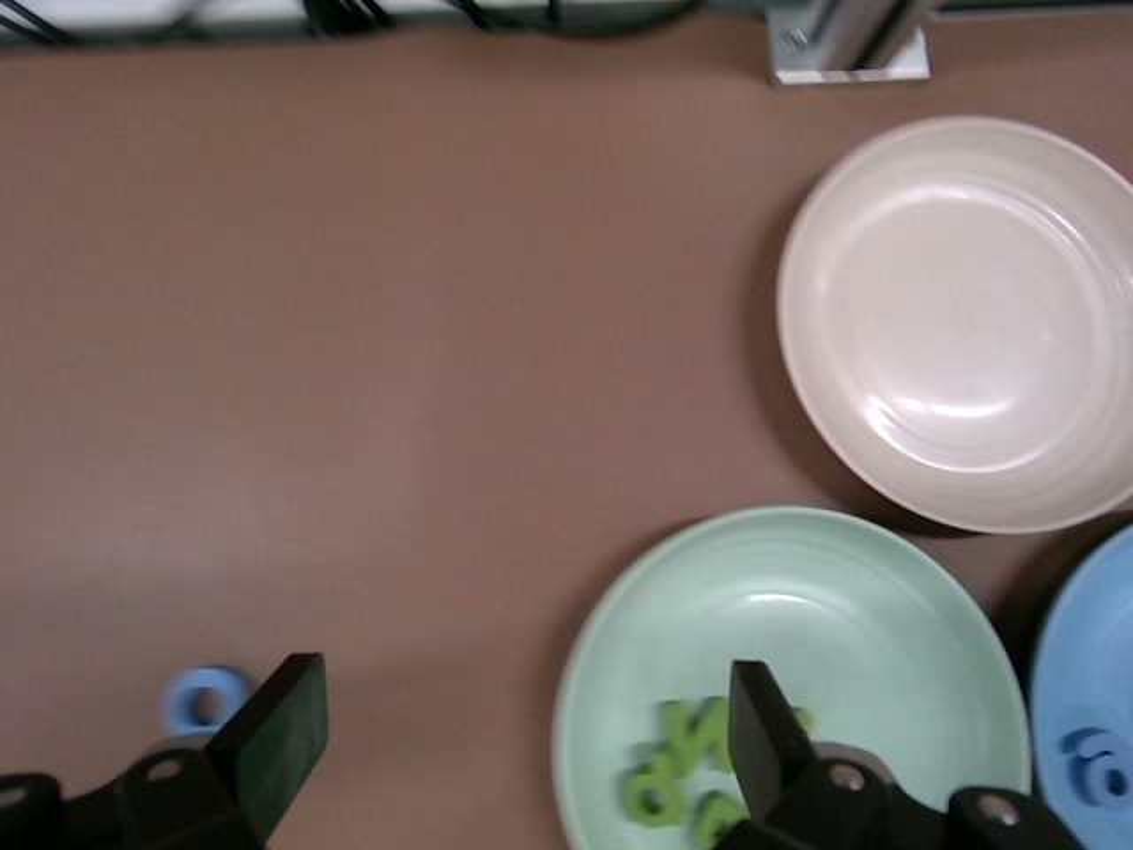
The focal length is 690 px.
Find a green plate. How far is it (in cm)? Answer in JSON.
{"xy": [891, 664], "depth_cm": 30.2}
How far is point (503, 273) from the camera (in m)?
0.325
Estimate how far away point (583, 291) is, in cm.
32.6
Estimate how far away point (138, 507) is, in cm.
30.3
